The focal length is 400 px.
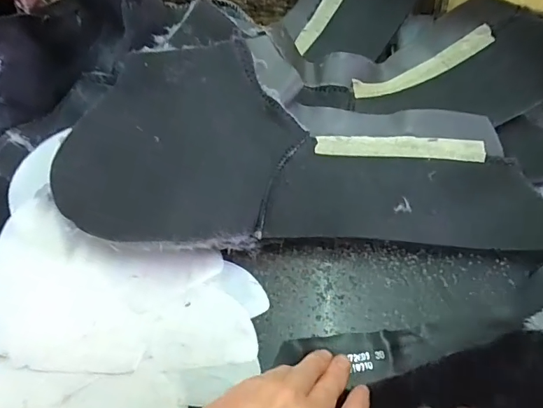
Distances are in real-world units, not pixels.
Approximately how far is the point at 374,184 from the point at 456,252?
0.091 meters

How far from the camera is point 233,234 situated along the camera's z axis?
0.309m

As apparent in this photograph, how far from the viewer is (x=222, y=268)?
32.7 centimetres

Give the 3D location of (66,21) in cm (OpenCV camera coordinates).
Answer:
(-19.8, -17.7, 40.3)

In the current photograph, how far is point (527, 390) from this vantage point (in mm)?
209

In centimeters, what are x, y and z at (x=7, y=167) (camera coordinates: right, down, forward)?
(-21.6, -3.0, 34.5)

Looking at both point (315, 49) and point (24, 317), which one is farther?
point (315, 49)

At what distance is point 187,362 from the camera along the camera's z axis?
290mm

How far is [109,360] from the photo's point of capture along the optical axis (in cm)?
28.6

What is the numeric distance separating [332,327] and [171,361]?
119 mm

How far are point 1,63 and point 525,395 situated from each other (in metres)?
0.436

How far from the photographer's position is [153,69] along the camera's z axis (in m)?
0.358

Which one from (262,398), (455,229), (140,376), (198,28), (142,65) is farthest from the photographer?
(198,28)

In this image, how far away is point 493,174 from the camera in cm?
34.3

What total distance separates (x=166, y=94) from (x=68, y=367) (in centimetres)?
21.9

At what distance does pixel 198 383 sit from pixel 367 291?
0.142 metres

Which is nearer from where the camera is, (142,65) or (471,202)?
(471,202)

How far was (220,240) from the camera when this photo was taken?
30.5cm

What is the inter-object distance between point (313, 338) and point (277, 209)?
0.102 meters

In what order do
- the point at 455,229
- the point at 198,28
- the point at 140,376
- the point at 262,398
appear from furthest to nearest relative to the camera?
1. the point at 198,28
2. the point at 455,229
3. the point at 140,376
4. the point at 262,398

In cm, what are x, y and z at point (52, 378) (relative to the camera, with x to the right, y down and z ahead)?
(-14.7, 11.8, 28.2)

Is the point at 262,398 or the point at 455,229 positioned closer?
the point at 262,398

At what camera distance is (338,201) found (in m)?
0.325
